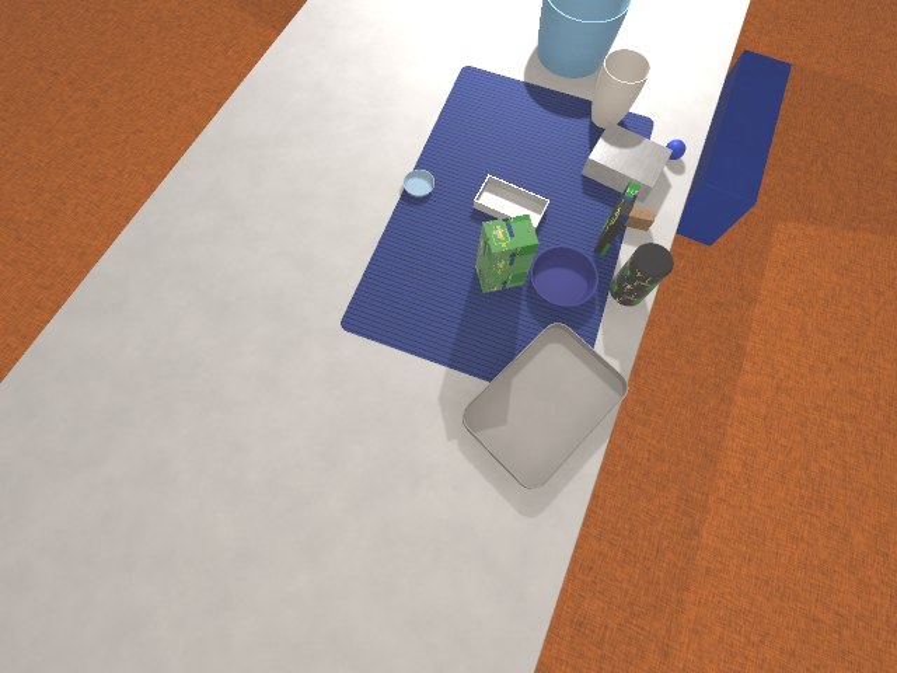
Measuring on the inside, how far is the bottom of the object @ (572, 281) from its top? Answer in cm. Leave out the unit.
2.4
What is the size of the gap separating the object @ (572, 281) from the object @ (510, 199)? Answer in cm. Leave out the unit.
5.0
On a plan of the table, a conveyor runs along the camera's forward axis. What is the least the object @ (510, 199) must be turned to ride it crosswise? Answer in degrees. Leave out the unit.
27
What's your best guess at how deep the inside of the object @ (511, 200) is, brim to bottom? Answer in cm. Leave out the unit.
2.2
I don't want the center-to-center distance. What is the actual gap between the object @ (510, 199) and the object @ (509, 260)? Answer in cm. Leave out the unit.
6.8
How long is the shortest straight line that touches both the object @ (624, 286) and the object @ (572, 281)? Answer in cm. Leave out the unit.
2.8
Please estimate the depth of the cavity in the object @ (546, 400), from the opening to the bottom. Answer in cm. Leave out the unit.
1.9
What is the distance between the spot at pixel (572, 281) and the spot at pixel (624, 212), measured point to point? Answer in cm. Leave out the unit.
15.5
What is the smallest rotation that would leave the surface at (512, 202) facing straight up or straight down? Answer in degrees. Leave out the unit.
1
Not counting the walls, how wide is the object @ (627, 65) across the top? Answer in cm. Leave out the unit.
8.7
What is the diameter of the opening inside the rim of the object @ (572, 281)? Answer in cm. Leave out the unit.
11.8
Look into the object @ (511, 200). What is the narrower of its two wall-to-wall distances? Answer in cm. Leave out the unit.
6.5
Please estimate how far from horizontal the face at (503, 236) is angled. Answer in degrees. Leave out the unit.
0
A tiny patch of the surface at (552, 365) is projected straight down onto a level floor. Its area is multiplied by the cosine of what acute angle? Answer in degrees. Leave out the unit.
0
